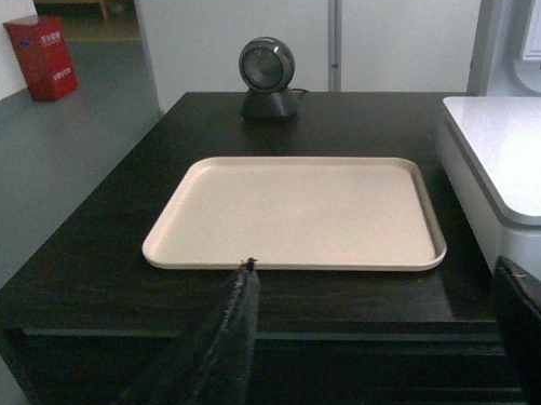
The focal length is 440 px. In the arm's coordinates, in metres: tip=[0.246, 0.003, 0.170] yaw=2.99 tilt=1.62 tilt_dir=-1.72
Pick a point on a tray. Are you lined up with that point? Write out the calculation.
Tray: pixel (295, 213)
Where the gripper would land if lowered straight down: below the image
Error right in the image ~ -0.051 m
Error up in the image ~ 0.348 m
Image right, in the arm's axes = (cos(yaw), sin(yaw)) = (cos(2.99), sin(2.99)) = (-0.989, 0.151)
Image up, in the arm's axes = (-sin(yaw), cos(yaw)) = (-0.151, -0.989)
Move = error right * image right + error up * image up = -0.051 * (-0.989, 0.151) + 0.348 * (-0.151, -0.989) = (-0.002, -0.352) m
Target = tip + move = (0.246, 0.003) + (-0.002, -0.352) = (0.244, -0.349) m
Length of the move = sqrt((-0.002)**2 + (-0.352)**2) = 0.352 m
Lined up (within 0.02 m)? 0.352 >= 0.02, so no
